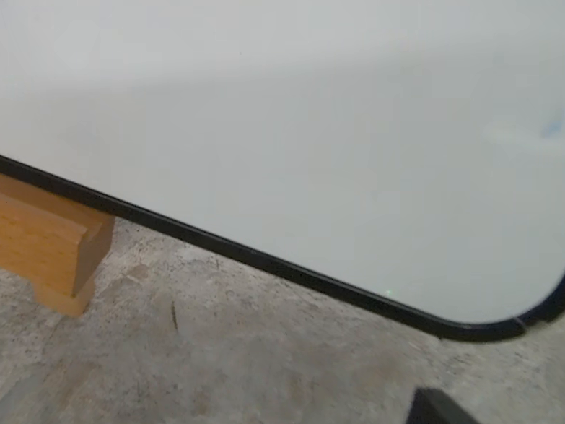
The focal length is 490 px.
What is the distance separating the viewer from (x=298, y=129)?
0.13 m

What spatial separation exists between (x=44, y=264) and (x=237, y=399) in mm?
82

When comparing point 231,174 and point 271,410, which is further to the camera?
point 271,410

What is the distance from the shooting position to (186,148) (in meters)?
0.13

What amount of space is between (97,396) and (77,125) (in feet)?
0.28

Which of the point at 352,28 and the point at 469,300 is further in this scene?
the point at 469,300

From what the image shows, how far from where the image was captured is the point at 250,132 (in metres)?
0.13

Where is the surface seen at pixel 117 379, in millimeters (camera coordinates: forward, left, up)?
(168, 58, -53)

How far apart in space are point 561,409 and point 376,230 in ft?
0.37

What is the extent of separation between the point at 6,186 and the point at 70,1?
0.180 ft

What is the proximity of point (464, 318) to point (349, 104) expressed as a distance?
0.06m

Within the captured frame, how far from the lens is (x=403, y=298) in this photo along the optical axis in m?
0.15

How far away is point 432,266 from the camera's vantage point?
0.14 meters

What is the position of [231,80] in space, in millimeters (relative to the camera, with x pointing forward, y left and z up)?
(122, 14, 32)

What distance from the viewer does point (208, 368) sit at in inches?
6.99

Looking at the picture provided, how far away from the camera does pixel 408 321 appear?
0.15m

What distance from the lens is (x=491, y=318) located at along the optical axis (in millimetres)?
146

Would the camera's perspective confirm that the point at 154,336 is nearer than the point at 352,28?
No

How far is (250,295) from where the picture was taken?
196mm

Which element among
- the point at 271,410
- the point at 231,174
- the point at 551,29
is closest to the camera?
the point at 551,29

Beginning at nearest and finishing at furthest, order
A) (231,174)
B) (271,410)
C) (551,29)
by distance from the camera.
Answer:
(551,29), (231,174), (271,410)

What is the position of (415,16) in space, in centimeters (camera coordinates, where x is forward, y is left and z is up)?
(11.4, -2.9, 4.2)

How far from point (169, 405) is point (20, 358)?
2.12 inches
